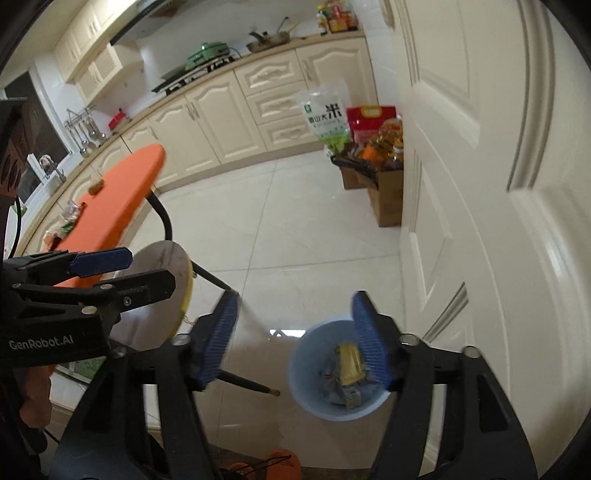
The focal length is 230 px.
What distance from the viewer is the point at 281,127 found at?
1.41 m

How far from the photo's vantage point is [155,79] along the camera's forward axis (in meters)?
1.49

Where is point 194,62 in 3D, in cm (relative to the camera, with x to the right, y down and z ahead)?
(-69.8, -121.1, 112.4)

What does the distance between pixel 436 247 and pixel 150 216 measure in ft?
6.68

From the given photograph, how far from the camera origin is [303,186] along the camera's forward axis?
1316 mm

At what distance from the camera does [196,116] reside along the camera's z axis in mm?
1365

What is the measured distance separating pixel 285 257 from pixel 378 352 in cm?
93.8

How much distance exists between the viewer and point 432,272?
0.38 m

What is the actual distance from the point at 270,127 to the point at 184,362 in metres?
1.57

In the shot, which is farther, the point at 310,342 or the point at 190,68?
the point at 190,68

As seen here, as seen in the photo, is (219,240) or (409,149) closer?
(409,149)

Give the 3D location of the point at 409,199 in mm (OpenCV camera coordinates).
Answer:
(312, -101, 558)

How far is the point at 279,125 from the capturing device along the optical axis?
1.40 metres

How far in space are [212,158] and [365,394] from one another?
1771 mm

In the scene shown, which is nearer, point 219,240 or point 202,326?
point 202,326

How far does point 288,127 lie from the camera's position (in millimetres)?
1408

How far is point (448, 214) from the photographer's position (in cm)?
27.4
